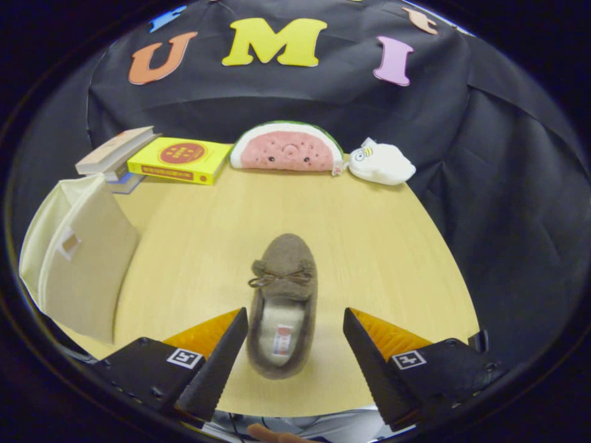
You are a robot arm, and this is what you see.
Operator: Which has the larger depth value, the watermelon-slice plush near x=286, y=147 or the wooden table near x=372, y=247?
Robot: The watermelon-slice plush is farther.
